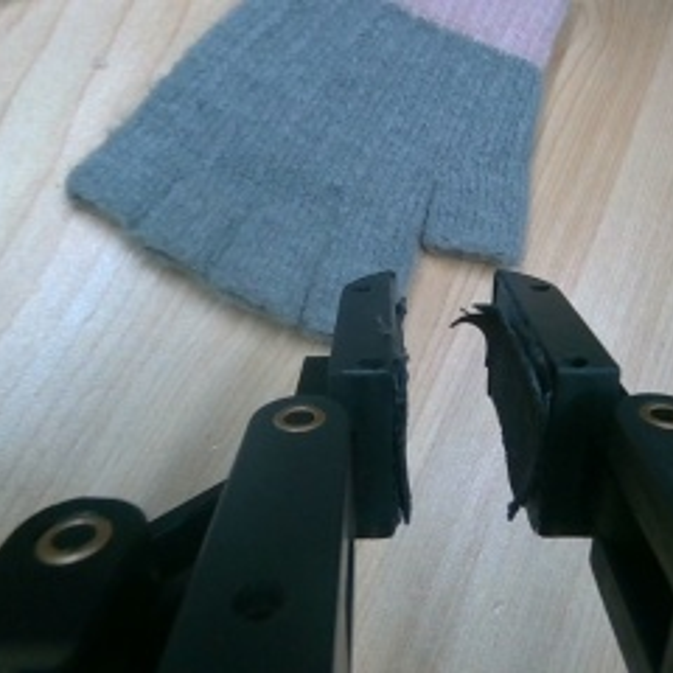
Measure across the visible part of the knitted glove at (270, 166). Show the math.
Physical span: about 12.7 cm
Endpoints: (79, 166), (525, 166)
Span in the image = 525 - 79 = 446 px
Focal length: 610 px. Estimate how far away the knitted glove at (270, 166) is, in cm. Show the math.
Depth = focal length * physical span / span in the image = 610 * 12.7 / 446 = 17.4 cm
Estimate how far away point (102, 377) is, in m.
0.145
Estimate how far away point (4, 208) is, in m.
0.153
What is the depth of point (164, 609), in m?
0.064
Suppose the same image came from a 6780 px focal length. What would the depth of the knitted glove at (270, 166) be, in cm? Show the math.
Depth = focal length * physical span / span in the image = 6780 * 12.7 / 446 = 193.1 cm
